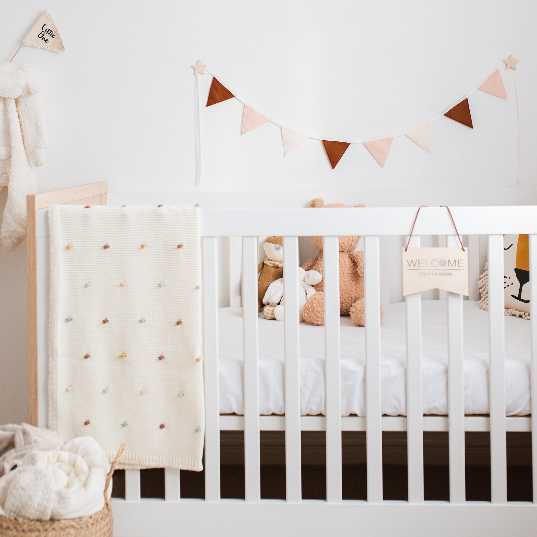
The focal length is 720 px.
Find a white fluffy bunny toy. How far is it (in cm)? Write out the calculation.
Location: (278, 296)
Edges: (263, 312), (320, 273)
Size in the image = √((320 - 263)² + (312 - 273)²) = 69 px
True size ≈ 17.7 cm
Distance from the camera = focal length · true size / size in the image = 720 · 17.7 / 69 = 184.7 cm
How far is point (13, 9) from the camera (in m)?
1.967
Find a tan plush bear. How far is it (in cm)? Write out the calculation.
Location: (345, 278)
Edges: (336, 203), (340, 314)
Size in the image = √((340 - 336)² + (314 - 203)²) = 111 px
True size ≈ 28.1 cm
Distance from the camera = focal length · true size / size in the image = 720 · 28.1 / 111 = 182.3 cm
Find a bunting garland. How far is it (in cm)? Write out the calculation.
Location: (372, 144)
Edges: (197, 125), (517, 111)
Size in the image = √((517 - 197)² + (125 - 111)²) = 320 px
True size ≈ 87.1 cm
Distance from the camera = focal length · true size / size in the image = 720 · 87.1 / 320 = 196.0 cm
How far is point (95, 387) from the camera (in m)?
1.433
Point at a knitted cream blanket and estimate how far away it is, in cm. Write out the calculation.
Location: (128, 332)
Edges: (115, 207), (141, 467)
Size in the image = √((141 - 115)² + (467 - 207)²) = 261 px
True size ≈ 51.4 cm
Distance from the camera = focal length · true size / size in the image = 720 · 51.4 / 261 = 141.8 cm
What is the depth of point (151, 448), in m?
1.434
